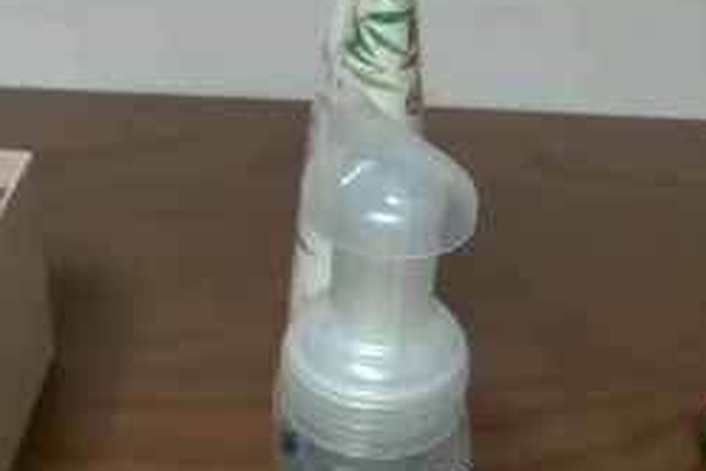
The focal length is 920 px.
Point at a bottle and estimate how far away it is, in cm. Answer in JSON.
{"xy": [370, 395], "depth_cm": 18.4}
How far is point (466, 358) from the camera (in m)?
0.195
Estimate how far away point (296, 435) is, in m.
0.195
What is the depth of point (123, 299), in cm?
41.4
